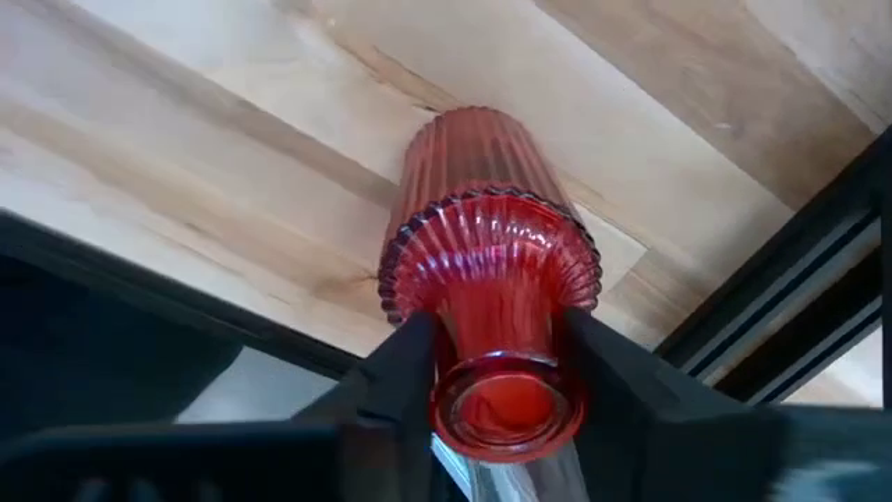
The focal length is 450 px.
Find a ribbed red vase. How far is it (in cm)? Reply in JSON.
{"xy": [491, 258], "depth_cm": 10.2}
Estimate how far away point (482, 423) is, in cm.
8.7
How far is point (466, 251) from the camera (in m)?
0.10
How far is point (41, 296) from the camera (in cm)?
21.1
